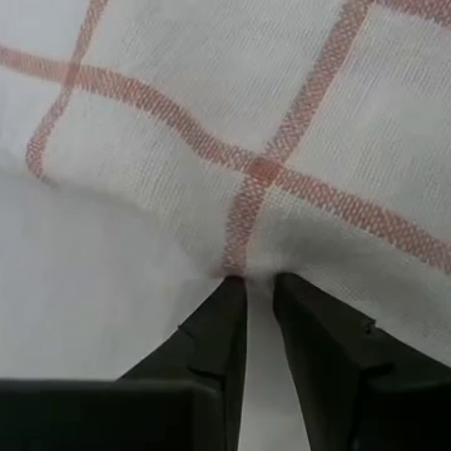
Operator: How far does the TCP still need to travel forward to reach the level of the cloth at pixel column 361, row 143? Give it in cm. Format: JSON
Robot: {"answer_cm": 0.6}
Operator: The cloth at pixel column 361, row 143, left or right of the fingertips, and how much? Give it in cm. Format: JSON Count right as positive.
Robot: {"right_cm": 2.4}
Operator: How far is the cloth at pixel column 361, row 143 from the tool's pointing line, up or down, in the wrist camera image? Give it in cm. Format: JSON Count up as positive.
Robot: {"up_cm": 4.1}
